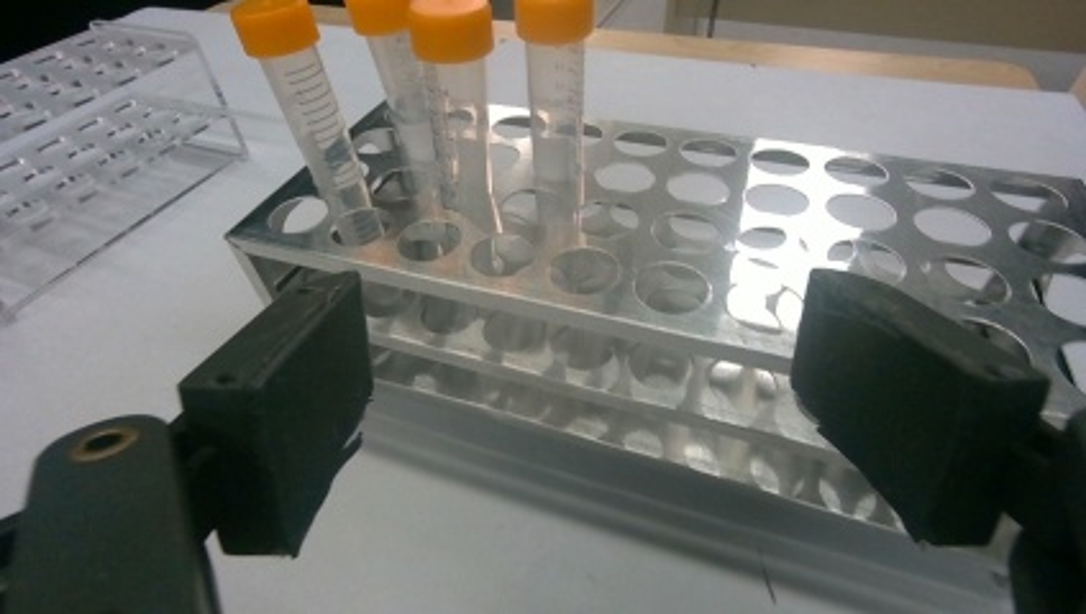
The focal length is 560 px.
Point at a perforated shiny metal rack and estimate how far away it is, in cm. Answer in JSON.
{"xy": [628, 318], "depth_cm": 13.7}
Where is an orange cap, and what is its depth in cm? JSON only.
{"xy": [446, 37], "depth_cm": 13.5}
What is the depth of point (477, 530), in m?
0.176
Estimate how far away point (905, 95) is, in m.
0.367
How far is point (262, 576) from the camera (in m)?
0.169
